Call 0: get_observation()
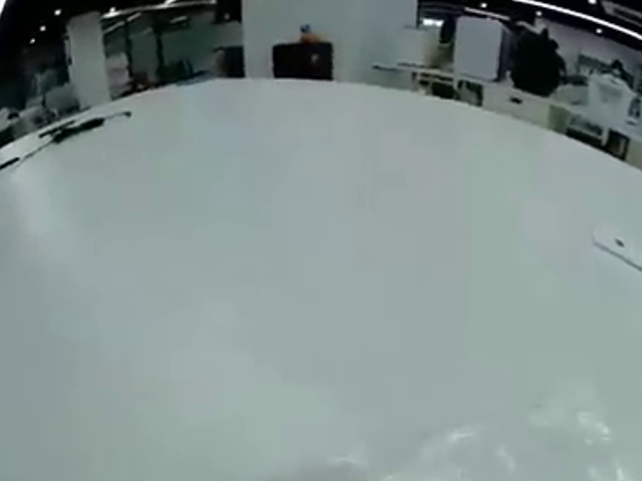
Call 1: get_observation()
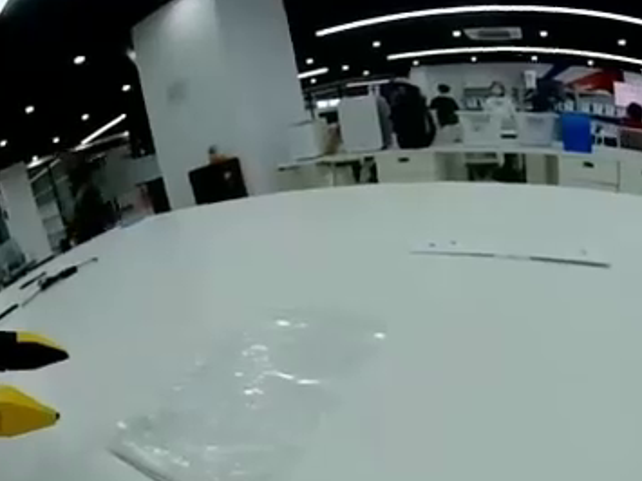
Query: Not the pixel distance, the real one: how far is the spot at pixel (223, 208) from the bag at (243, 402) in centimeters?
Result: 108.9 cm.
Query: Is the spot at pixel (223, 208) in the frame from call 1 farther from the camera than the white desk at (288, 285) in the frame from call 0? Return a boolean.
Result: True
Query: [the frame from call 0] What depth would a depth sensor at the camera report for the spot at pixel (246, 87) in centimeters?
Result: 110.8 cm.
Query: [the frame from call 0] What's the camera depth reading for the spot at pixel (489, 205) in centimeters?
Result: 34.6 cm.
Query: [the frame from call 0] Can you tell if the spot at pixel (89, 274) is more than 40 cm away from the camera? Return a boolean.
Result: False
